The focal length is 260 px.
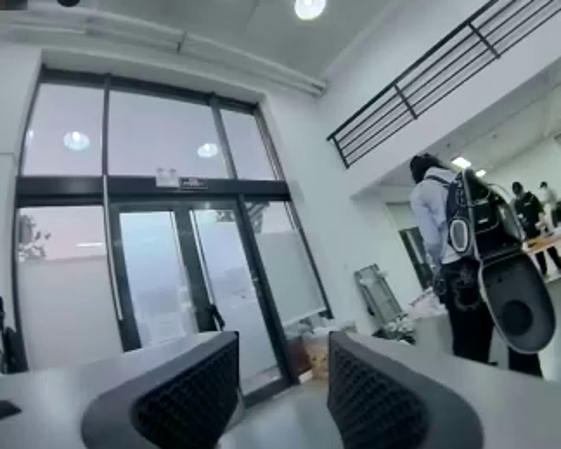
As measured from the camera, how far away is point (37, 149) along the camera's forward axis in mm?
2043

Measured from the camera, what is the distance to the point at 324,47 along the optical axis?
4111 mm

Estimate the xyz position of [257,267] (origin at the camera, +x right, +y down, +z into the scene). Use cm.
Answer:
(-26.8, 50.3, 302.1)

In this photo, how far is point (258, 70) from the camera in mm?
3755

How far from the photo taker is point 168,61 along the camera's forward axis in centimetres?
301.7

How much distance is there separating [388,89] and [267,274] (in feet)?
10.683

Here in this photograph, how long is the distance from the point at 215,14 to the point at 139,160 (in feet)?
8.166

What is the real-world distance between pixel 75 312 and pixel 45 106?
7.490 ft

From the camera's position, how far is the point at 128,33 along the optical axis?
255.4 cm

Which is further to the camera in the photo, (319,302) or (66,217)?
(319,302)

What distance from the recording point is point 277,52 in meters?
4.039

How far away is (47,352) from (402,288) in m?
4.759

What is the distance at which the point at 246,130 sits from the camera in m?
3.834

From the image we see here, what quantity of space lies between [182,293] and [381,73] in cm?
418.0

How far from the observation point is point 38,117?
2.119 meters

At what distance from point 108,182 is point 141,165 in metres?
0.453

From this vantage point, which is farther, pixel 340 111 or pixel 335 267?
pixel 340 111

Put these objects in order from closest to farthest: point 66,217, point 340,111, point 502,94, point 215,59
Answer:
point 66,217
point 502,94
point 215,59
point 340,111

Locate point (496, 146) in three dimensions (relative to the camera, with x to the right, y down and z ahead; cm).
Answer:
(416.5, -143.4, 412.0)

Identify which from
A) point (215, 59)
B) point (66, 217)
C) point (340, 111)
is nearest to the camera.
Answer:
point (66, 217)

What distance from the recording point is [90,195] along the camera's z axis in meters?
2.236

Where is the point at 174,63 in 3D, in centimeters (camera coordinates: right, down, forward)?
(-145.1, -217.5, 304.9)

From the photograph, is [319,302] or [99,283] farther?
[319,302]
